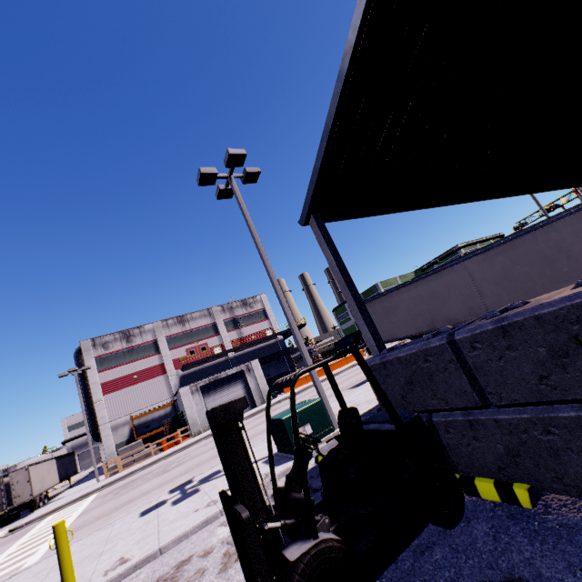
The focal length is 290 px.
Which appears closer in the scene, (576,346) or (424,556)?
(576,346)

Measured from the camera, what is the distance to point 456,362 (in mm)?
3740

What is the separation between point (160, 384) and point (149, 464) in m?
14.7

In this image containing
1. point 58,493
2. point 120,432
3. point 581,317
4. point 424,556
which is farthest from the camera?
point 58,493

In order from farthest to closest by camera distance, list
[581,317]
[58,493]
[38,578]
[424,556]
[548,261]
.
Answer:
[58,493], [548,261], [38,578], [424,556], [581,317]

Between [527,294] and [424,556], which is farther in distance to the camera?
[527,294]

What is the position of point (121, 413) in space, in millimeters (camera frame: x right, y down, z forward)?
(-19542, 14094, 33531)

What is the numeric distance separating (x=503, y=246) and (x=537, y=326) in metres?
10.0

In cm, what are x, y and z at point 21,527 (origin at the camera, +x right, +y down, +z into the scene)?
(-1743, 1531, 1881)

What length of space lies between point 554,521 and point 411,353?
213 cm

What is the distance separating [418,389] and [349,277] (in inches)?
123

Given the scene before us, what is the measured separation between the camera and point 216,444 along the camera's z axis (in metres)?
3.25

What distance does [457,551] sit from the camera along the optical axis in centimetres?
291

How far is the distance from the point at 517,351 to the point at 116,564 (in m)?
8.12

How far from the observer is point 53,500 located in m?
26.2

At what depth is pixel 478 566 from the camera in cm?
265

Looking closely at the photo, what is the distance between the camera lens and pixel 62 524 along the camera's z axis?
19.2 feet

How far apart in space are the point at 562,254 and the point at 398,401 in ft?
30.3

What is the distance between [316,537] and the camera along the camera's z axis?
8.80 ft

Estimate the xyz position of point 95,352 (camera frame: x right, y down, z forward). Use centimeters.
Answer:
(-2351, 736, 3491)

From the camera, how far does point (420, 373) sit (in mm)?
4262

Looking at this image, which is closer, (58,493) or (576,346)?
(576,346)

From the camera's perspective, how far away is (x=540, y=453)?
10.4 ft
